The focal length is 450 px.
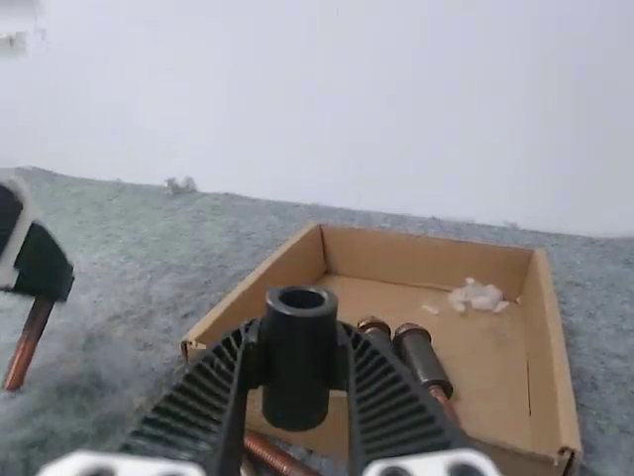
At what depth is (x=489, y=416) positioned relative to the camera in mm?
198

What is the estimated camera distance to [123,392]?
223mm

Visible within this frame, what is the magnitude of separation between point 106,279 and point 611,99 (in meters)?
0.392

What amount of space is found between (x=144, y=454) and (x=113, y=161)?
0.528 m

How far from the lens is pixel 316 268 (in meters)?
0.303

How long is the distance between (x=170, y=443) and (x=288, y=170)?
0.387 meters

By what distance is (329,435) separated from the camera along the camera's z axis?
0.573 feet

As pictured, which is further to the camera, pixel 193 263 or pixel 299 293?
pixel 193 263

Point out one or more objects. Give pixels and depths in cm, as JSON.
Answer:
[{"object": "black sleeve", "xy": [295, 382], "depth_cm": 11.1}]

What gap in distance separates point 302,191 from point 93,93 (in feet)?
0.879

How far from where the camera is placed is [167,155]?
499 millimetres

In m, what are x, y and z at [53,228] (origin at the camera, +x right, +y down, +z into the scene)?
(-0.254, -0.009, 0.417)

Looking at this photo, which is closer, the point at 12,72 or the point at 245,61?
the point at 245,61

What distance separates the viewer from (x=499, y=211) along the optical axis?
0.390 meters

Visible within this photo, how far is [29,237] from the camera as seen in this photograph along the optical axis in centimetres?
20.0

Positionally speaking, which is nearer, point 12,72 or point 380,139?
point 380,139

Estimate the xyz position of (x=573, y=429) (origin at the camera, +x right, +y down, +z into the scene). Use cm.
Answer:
(7.9, 6.1, 14.3)

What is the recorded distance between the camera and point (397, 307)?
0.897 ft
